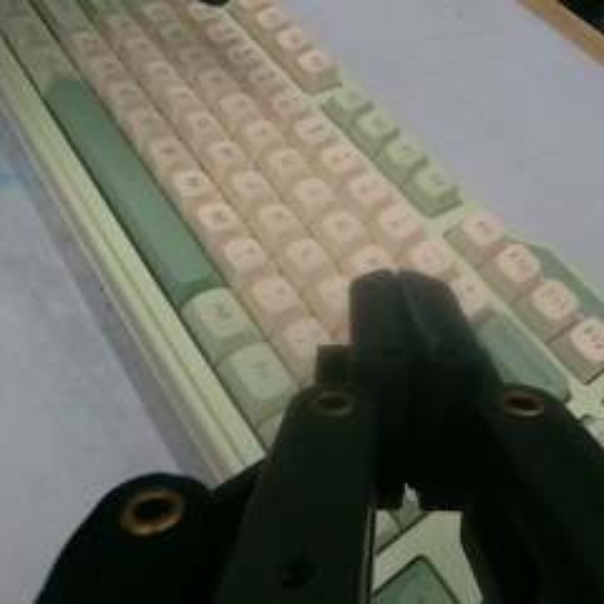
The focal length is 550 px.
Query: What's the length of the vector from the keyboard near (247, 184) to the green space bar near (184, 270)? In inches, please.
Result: Best guess: 1.8 inches.
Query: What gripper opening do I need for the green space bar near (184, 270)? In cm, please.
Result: Roughly 1.7 centimetres.
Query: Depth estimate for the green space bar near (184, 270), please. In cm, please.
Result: About 17.8 centimetres from the camera.
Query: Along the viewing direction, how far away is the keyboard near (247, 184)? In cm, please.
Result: That's 20.4 centimetres.
